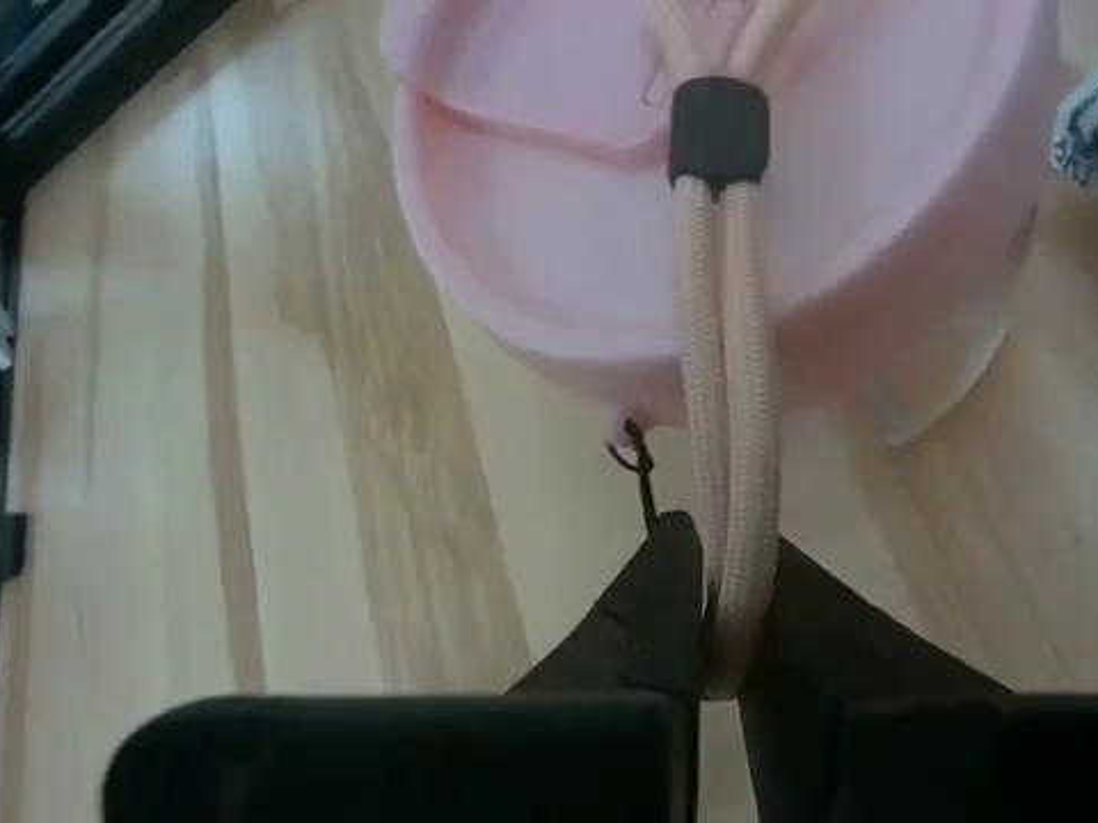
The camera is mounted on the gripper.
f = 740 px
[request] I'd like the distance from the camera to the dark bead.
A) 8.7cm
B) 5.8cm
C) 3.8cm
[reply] A)
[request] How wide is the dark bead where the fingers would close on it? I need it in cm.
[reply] 1.2cm.
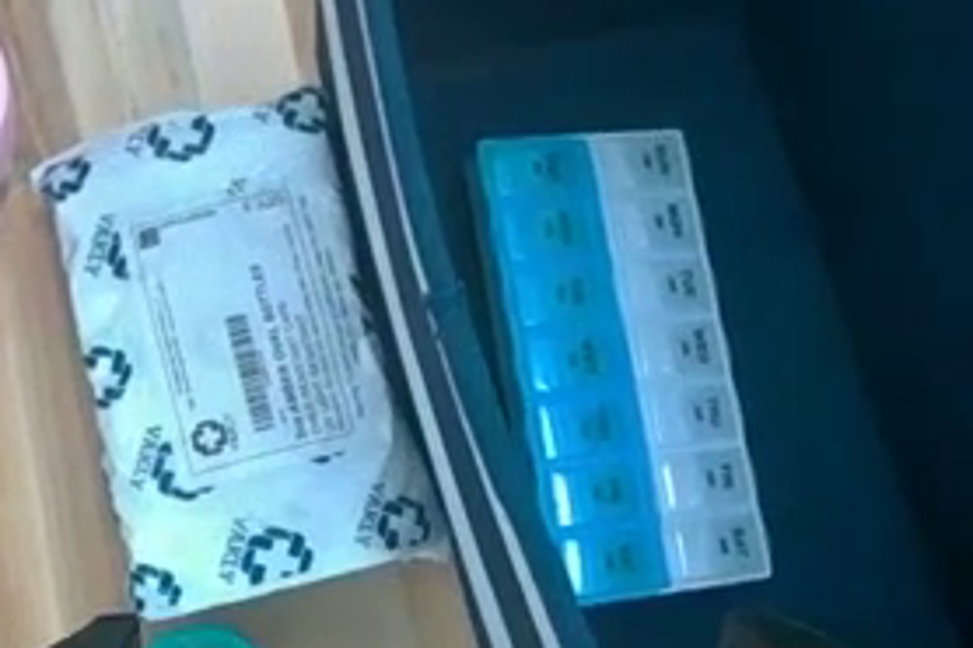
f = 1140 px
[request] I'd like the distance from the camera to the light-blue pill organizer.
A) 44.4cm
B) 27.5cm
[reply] A)
